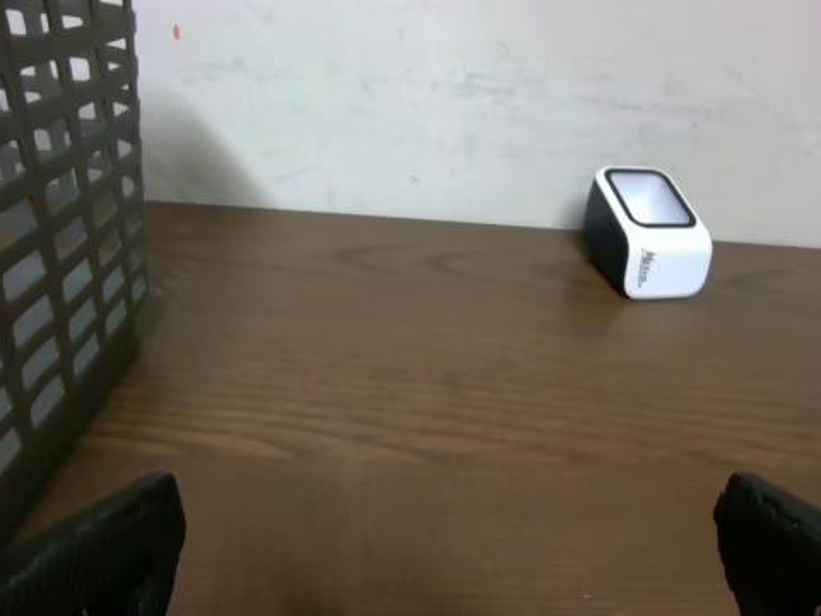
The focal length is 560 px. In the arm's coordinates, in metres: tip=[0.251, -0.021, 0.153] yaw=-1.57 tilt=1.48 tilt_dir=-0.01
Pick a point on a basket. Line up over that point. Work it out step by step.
Basket: pixel (17, 142)
Going straight down, the gripper lands: below the picture
Error right in the picture ≈ -0.171 m
Error up in the picture ≈ 0.157 m
Picture right, in the arm's axes = (cos(yaw), sin(yaw)) = (cos(-1.57), sin(-1.57)) = (0.001, -1.000)
Picture up, in the arm's axes = (-sin(yaw), cos(yaw)) = (1.000, 0.001)
Move = error right × picture right + error up × picture up = -0.171 × (0.001, -1.000) + 0.157 × (1.000, 0.001) = (0.157, 0.171) m
Goal = tip + move = (0.251, -0.021) + (0.157, 0.171) = (0.408, 0.150) m
Length of the move = √(0.157² + 0.171²) = 0.232 m
Lined up before the move (within 0.02 m)? 0.232 ≥ 0.02, so no
